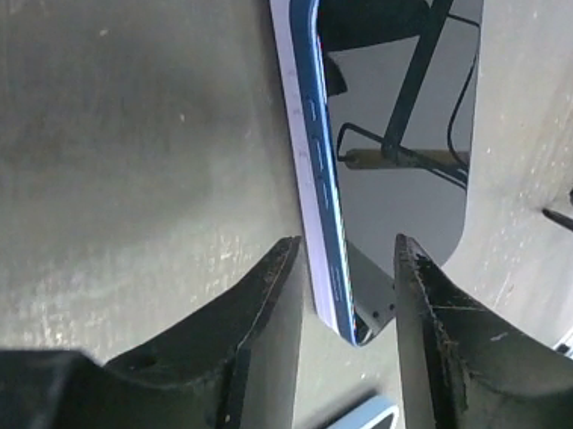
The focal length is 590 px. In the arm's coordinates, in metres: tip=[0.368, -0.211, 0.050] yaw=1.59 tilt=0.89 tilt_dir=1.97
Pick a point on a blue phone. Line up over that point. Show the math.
Blue phone: pixel (387, 2)
Spot straight below the gripper: (257, 200)
Offset right in the image ~ 0.033 m
Offset up in the image ~ 0.052 m
Image right, in the arm's axes = (cos(yaw), sin(yaw)) = (cos(1.59), sin(1.59)) = (-0.019, 1.000)
Image up, in the arm's axes = (-sin(yaw), cos(yaw)) = (-1.000, -0.019)
Move = offset right * image right + offset up * image up = 0.033 * (-0.019, 1.000) + 0.052 * (-1.000, -0.019) = (-0.053, 0.032) m
Target = tip + move = (0.368, -0.211) + (-0.053, 0.032) = (0.315, -0.179) m
Distance to move = sqrt((-0.053)**2 + 0.032**2) = 0.062 m
Lined up before the move (within 0.02 m)? 0.062 >= 0.02, so no
